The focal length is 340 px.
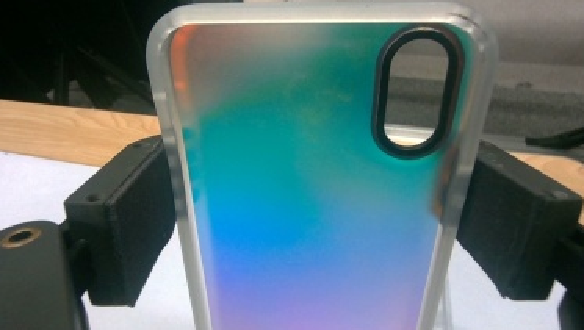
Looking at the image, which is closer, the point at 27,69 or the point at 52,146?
the point at 52,146

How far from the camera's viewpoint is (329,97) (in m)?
0.075

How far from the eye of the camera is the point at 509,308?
0.233 meters

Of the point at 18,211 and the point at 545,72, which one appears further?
the point at 545,72

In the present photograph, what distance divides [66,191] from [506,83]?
1504 mm

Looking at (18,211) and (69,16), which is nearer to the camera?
(18,211)

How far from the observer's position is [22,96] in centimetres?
129.1

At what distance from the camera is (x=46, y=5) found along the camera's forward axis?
118.1 centimetres

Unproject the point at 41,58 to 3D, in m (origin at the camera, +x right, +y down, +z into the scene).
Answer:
(-0.984, -0.418, 1.289)

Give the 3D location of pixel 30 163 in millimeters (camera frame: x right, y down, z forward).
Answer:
(-295, -2, 371)

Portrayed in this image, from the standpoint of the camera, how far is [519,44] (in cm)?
148.4

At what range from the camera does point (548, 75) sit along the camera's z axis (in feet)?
4.395

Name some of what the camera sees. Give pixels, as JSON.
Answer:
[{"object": "case", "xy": [302, 208]}]

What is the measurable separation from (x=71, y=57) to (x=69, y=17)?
0.501 feet

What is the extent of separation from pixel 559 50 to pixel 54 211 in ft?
5.938

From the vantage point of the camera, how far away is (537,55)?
1425 millimetres

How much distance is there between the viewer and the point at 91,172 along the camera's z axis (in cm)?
35.2

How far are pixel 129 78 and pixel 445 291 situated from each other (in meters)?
1.457
